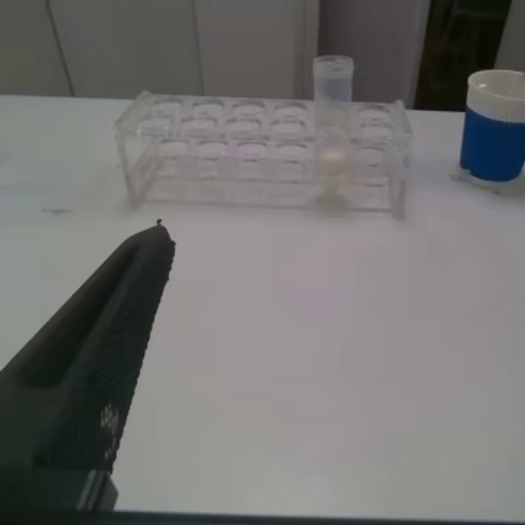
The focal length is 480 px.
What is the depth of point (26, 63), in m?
1.300
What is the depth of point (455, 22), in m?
2.664
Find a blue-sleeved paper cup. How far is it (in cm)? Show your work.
Pixel: (506, 110)
Endpoints: (472, 179), (519, 72)
Size in pixels = sqrt((519 - 472)^2 + (179 - 72)^2) = 117 px
Actual size: about 10.6 cm
Distance from the camera = focal length * actual size / size in pixels = 480 * 10.6 / 117 = 43.5 cm
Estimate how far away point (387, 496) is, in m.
0.229
